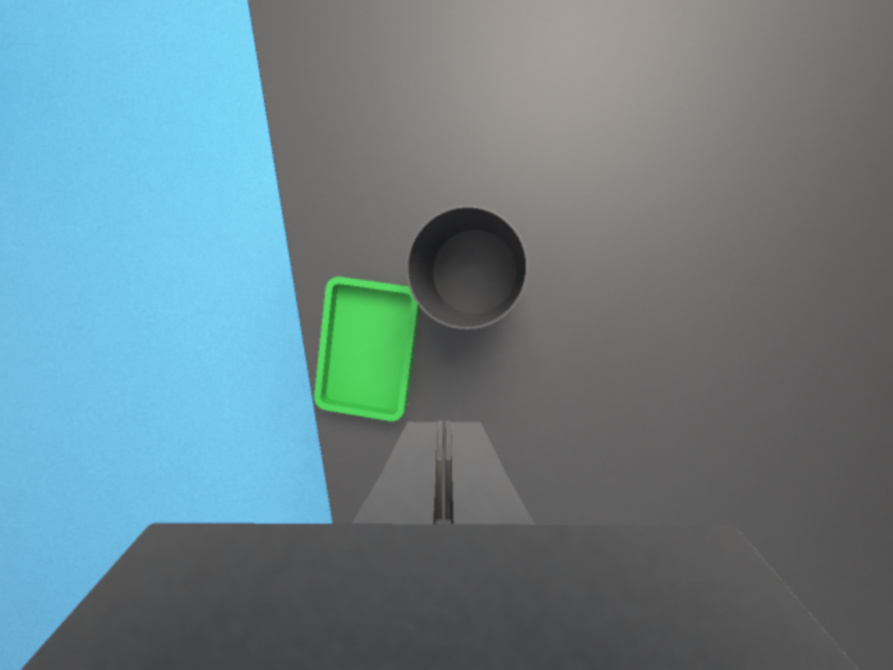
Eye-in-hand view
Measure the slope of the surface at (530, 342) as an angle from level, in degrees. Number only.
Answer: 0
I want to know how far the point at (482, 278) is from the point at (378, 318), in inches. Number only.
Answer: 4.1
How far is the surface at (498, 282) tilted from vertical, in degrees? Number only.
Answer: 90
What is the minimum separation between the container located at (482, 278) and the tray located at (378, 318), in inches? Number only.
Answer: 0.6
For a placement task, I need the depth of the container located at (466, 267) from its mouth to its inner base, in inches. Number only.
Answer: 4.2
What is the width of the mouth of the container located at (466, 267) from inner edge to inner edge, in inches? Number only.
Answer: 3.2
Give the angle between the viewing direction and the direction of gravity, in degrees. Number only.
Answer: 9
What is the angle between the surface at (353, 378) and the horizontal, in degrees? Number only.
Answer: 0
